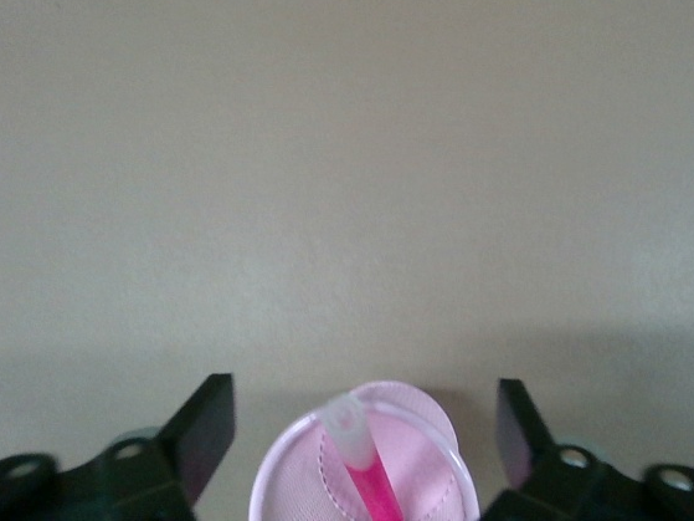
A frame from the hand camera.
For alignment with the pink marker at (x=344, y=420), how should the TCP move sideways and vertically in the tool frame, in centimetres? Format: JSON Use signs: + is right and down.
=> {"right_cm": -0.9, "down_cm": 1.3}
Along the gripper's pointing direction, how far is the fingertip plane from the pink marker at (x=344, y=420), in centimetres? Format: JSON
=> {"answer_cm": 1.8}
